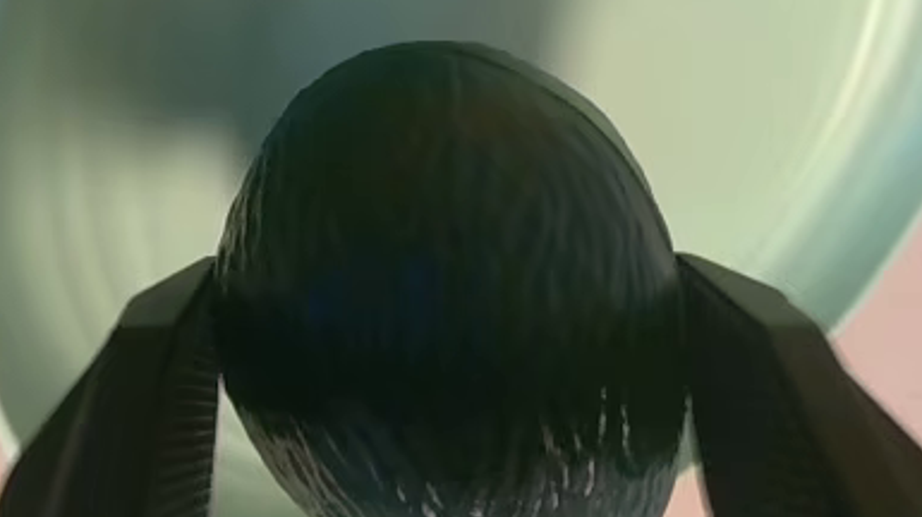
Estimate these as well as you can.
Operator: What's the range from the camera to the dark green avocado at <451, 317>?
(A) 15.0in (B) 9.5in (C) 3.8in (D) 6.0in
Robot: C
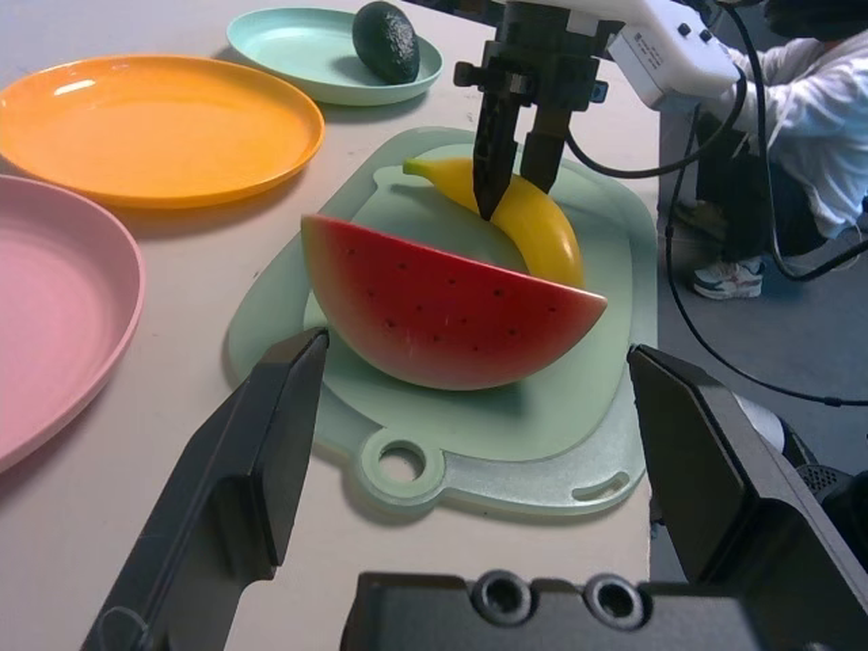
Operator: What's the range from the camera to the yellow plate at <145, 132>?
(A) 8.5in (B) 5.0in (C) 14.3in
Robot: C
